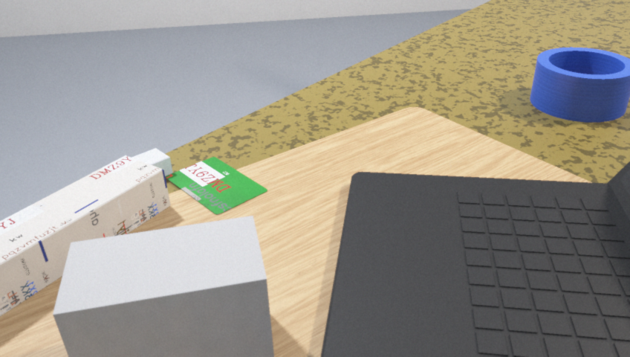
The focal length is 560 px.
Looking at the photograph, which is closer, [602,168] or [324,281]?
[324,281]

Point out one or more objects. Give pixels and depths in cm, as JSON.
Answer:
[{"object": "block", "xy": [167, 294], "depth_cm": 27.6}, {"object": "card", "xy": [216, 185], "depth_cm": 49.8}]

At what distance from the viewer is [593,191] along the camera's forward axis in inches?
17.77

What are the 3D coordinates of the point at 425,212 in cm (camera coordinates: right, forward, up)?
(8.5, 43.3, -2.6)

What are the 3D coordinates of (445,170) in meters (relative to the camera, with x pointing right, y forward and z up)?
(0.118, 0.510, 0.007)

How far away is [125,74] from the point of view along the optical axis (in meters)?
2.77

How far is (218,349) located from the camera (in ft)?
0.99

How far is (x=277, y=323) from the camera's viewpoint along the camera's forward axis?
1.164 feet

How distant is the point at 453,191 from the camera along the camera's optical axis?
45.8 centimetres

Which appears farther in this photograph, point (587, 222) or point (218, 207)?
point (218, 207)

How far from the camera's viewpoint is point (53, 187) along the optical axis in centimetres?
187.1

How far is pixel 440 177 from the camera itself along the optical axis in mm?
477

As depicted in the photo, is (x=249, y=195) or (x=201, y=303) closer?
(x=201, y=303)

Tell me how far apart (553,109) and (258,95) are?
197.9 centimetres

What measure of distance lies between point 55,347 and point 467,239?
11.04 inches

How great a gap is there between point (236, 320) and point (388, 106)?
0.40 meters

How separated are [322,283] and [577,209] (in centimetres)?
20.7

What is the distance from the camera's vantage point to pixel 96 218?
410 mm
